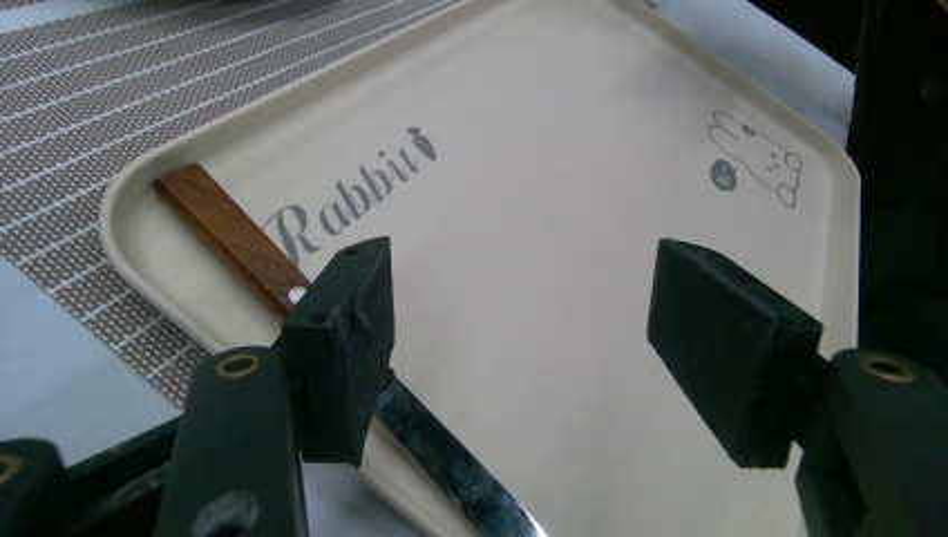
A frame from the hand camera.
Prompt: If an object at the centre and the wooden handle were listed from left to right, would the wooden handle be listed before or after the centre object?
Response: Before.

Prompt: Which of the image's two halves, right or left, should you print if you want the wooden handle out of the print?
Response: Right.

